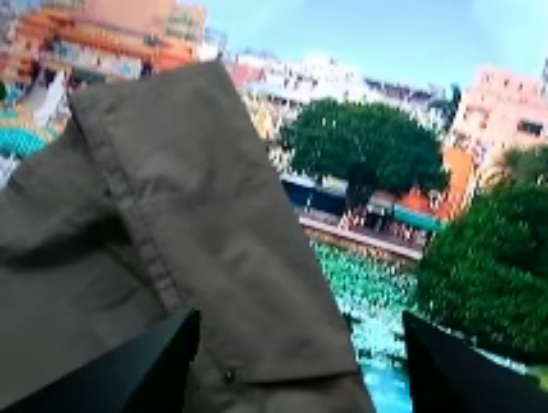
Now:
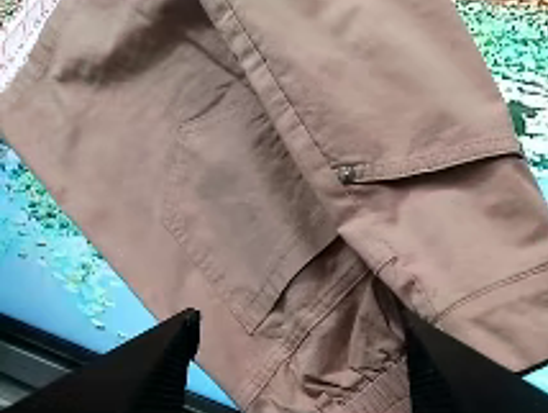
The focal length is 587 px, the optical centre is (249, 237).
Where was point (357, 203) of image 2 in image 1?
[234, 398]
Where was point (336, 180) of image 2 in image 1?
[220, 379]
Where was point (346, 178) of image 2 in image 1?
[229, 378]
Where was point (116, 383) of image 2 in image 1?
on the gripper
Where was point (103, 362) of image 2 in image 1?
on the gripper
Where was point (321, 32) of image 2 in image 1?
[218, 267]
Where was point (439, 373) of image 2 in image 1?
on the gripper
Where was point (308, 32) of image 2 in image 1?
[208, 266]
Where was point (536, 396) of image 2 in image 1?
on the gripper
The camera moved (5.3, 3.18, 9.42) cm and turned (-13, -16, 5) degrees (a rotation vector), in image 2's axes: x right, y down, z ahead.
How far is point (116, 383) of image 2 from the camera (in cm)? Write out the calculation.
Match in image 1: it moves with the camera, so can't triangulate
Estimated depth: about 11.6 cm
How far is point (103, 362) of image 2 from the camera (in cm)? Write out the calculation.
Match in image 1: it moves with the camera, so can't triangulate
Estimated depth: about 12.7 cm
